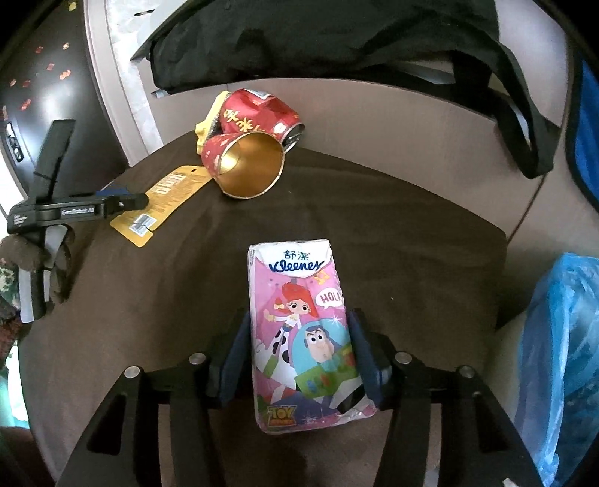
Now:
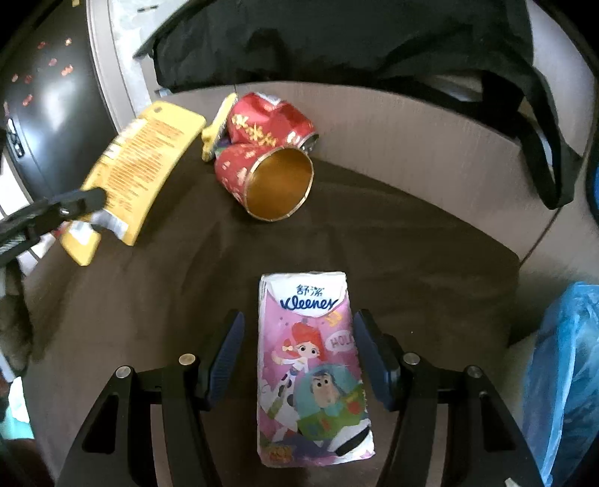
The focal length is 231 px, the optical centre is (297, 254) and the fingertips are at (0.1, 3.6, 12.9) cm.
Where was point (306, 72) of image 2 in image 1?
[289, 67]
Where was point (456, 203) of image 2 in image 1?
[435, 181]
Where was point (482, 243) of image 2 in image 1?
[464, 218]
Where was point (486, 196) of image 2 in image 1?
[465, 172]
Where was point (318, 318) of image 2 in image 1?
[306, 278]
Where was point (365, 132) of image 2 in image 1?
[347, 120]
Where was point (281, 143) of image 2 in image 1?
[268, 133]
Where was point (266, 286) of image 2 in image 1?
[255, 254]
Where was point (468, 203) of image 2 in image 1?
[447, 181]
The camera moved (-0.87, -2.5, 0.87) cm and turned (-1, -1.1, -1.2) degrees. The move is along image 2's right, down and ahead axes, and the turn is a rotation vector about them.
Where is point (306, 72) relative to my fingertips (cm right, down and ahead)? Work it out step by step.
In image 1: (289, 67)
Lens distortion: too large to triangulate
Depth by eye ≈ 19.3 cm
Right of the camera ≈ 0.9 cm
Down from the camera ≈ -19.7 cm
From the fingertips = (right, down, depth) − fingertips = (0.9, -19.7, 19.3) − (0.1, 3.6, 12.9) = (0.8, -23.3, 6.4) cm
Would the fingertips close on that exact spot? no
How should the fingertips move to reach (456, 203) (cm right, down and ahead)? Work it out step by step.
In image 1: (435, 181)
Lens distortion: too large to triangulate
Depth by eye ≈ 18.7 cm
Right of the camera ≈ 15.8 cm
Down from the camera ≈ -5.0 cm
From the fingertips = (right, down, depth) − fingertips = (15.8, -5.0, 18.7) − (0.1, 3.6, 12.9) = (15.7, -8.6, 5.8) cm
Would the fingertips close on that exact spot? no
